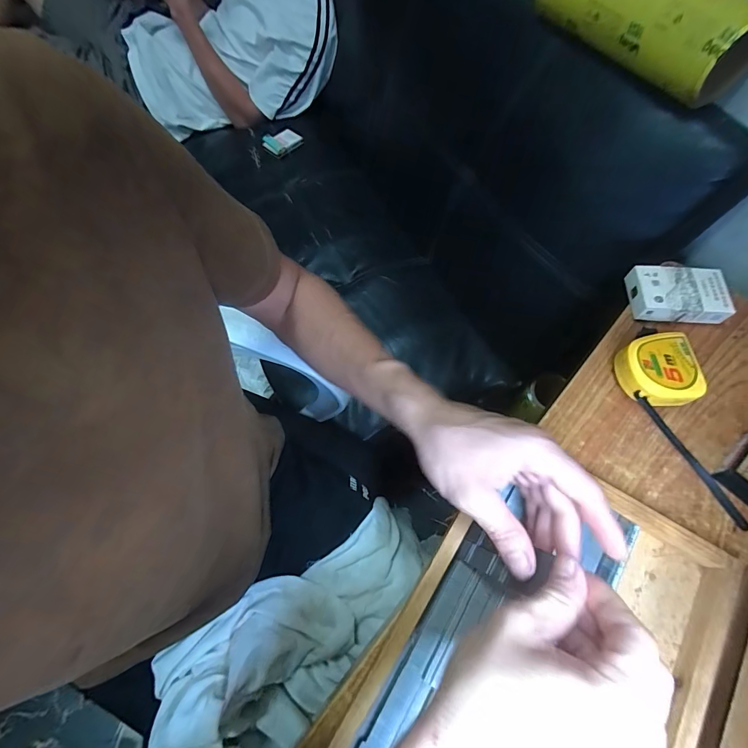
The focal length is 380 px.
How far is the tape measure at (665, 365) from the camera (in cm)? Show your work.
Opposite edges: (613, 372), (703, 372)
Physical size ≈ 8.7 cm
Apparent size = 703 - 613 = 90 px
Distance = focal length × physical size / apparent size = 380 × 8.7 / 90 = 36.7 cm
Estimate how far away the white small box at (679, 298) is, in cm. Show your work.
Opposite edges: (625, 290), (730, 295)
Physical size ≈ 11.3 cm
Apparent size = √((730 - 625)² + (295 - 290)²) = 105 px
Distance = focal length × physical size / apparent size = 380 × 11.3 / 105 = 40.9 cm
